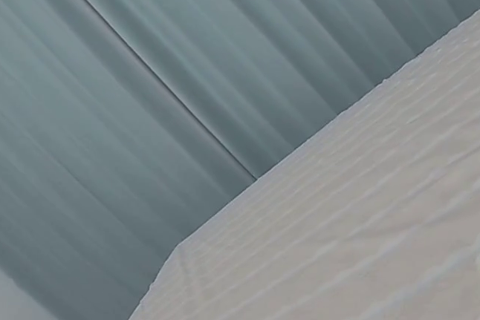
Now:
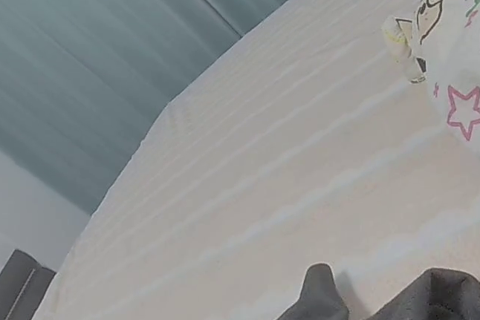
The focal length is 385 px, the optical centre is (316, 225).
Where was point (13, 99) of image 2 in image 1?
[20, 222]
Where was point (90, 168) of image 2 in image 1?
[94, 298]
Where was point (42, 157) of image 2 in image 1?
[46, 283]
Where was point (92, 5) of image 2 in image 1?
[104, 138]
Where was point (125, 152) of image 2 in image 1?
[132, 285]
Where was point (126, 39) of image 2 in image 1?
[137, 174]
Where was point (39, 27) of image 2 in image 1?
[50, 155]
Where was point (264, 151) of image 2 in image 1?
out of view
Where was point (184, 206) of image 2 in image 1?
out of view
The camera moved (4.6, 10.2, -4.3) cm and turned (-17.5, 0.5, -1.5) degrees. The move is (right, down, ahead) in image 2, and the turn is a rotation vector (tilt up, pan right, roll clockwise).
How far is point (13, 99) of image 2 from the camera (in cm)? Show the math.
Match in image 1: (20, 222)
Lens distortion: too large to triangulate
Depth by eye: about 173.1 cm
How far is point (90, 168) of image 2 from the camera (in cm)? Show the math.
Match in image 1: (94, 298)
Lens distortion: too large to triangulate
Depth by eye: about 211.4 cm
